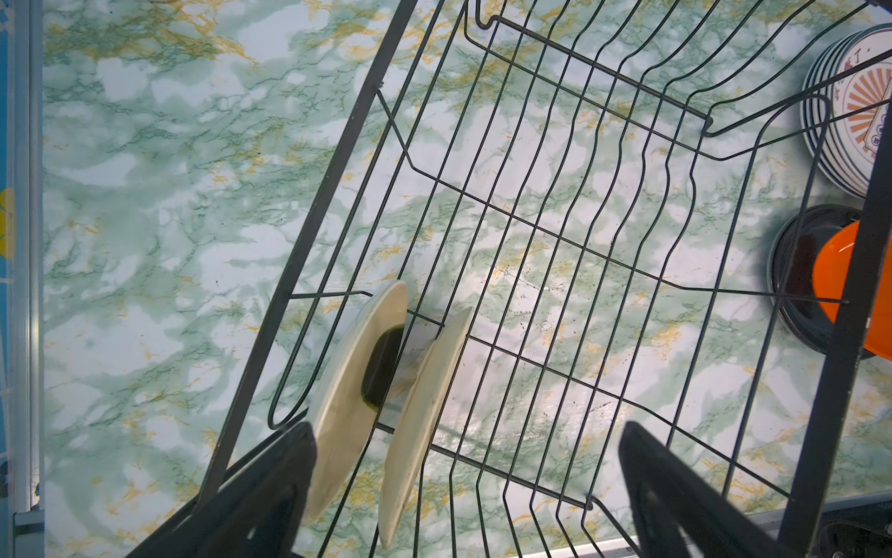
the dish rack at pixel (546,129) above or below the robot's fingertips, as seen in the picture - Above.
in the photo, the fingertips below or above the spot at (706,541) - Above.
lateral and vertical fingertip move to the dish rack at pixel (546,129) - 8.6 cm to the right, then 5.5 cm up.
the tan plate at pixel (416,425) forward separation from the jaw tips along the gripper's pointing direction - 5.1 cm.
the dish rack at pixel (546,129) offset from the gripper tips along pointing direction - 27.9 cm.
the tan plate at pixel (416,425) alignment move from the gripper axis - 2.5 cm to the left, then 6.1 cm down.
